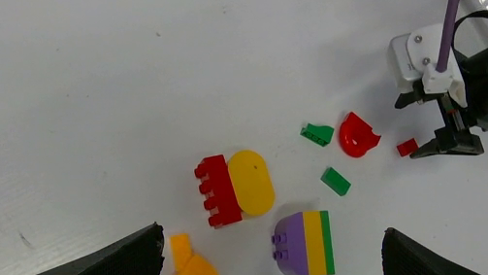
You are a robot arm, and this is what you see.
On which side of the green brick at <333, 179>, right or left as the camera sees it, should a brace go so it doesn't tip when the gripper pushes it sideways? Right.
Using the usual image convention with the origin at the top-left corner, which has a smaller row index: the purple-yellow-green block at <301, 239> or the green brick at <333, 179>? The green brick.
